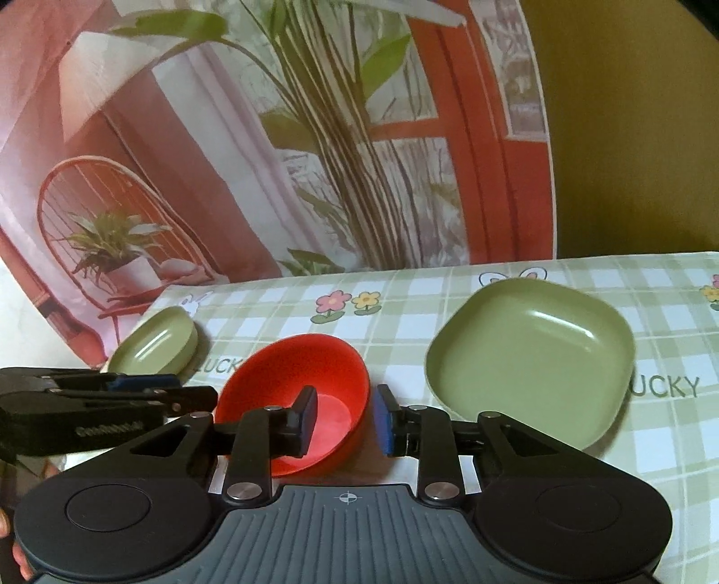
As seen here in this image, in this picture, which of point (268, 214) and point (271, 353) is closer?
point (271, 353)

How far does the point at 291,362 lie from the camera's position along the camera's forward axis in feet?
0.874

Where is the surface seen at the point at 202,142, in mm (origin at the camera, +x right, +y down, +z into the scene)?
(-174, -217, 350)

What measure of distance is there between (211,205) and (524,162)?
1.307ft

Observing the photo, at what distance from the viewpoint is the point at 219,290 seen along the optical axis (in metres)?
0.496

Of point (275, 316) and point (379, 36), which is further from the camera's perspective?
point (275, 316)

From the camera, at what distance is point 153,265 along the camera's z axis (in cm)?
55.9

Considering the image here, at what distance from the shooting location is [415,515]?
52 millimetres

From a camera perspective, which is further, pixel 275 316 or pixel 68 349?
pixel 68 349

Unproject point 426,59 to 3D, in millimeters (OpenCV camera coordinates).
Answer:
(76, -237, 235)

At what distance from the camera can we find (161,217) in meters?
0.460

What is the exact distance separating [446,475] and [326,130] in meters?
0.348

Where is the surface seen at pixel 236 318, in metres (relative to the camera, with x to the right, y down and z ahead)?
(-0.137, 0.001, 0.417)

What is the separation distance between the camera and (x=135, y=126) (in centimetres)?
33.0

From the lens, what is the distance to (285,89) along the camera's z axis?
0.289m

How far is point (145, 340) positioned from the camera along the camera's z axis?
0.430 metres

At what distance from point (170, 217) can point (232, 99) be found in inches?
9.08

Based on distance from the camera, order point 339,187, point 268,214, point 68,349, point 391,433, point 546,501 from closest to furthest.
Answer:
1. point 546,501
2. point 391,433
3. point 339,187
4. point 268,214
5. point 68,349

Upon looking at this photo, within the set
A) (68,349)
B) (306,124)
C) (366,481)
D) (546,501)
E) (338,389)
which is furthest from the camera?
(68,349)

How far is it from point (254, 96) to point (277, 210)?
0.519 ft

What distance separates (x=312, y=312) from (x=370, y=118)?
21.7 cm

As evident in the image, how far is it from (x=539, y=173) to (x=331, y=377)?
0.923 feet

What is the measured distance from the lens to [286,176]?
0.377 metres
